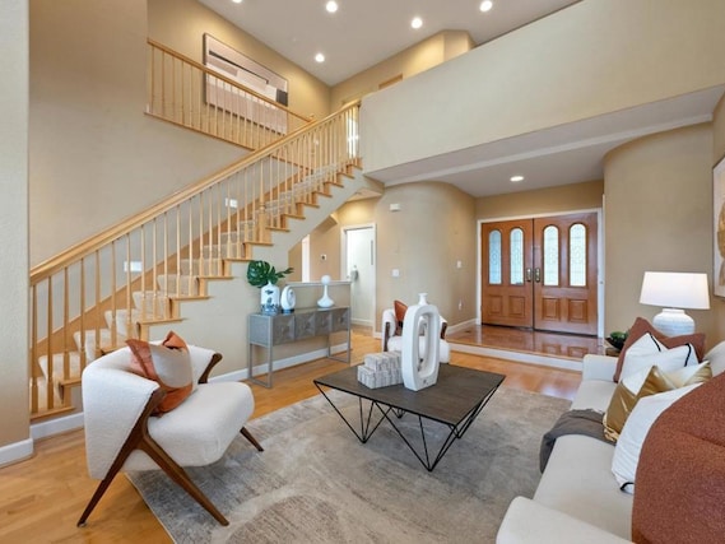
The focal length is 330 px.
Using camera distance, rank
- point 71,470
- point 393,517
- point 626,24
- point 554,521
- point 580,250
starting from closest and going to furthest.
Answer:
1. point 554,521
2. point 393,517
3. point 71,470
4. point 626,24
5. point 580,250

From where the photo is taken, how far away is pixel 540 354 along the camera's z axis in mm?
4374

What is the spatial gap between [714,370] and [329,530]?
6.45 ft

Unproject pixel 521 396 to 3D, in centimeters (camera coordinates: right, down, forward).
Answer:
(150, 119, 321)

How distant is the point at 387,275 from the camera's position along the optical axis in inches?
234

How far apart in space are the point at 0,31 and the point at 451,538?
375 centimetres

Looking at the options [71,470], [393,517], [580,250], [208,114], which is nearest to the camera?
[393,517]

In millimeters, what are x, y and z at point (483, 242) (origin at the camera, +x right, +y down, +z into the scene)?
(2398, -586, 6723)

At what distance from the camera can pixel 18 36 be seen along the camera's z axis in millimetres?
1952

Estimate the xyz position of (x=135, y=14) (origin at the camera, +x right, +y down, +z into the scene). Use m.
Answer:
(-2.65, -3.00, 3.70)

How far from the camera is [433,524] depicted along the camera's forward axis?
5.16 feet

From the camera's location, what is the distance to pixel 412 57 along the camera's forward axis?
20.3 feet

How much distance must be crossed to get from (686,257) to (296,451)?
13.7ft

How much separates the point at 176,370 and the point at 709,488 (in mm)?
2053

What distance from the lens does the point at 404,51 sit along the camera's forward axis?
628 centimetres

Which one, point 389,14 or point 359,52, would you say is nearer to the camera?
point 389,14

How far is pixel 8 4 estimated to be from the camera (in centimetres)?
191

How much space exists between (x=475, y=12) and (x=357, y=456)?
6.51 meters

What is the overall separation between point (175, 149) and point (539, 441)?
4795 mm

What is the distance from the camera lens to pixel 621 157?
3976mm

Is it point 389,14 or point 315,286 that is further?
point 389,14

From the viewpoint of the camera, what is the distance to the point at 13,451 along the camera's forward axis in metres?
1.94

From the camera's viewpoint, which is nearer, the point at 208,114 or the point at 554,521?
the point at 554,521
